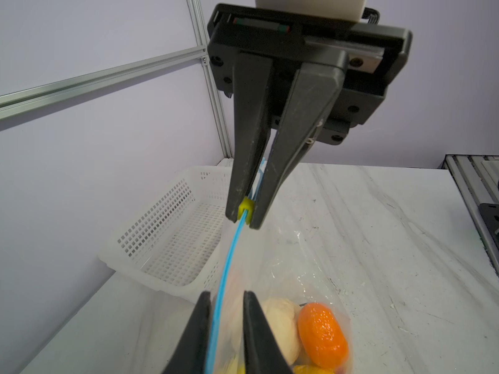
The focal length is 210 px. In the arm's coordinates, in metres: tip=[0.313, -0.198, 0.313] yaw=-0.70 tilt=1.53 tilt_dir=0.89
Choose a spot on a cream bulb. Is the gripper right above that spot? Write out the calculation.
Cream bulb: pixel (280, 324)
Spot straight below the gripper: below the image
Offset right in the image ≈ 0.024 m
Offset up in the image ≈ 0.085 m
Image right, in the arm's axes = (cos(yaw), sin(yaw)) = (cos(-0.70), sin(-0.70)) = (0.765, -0.644)
Image up, in the arm's axes = (-sin(yaw), cos(yaw)) = (0.644, 0.765)
Move = offset right × image right + offset up × image up = 0.024 × (0.765, -0.644) + 0.085 × (0.644, 0.765) = (0.073, 0.050) m
Goal = tip + move = (0.313, -0.198) + (0.073, 0.050) = (0.386, -0.148) m
Distance to move = √(0.073² + 0.050²) = 0.088 m
Lined up (within 0.02 m)? 0.088 ≥ 0.02, so no
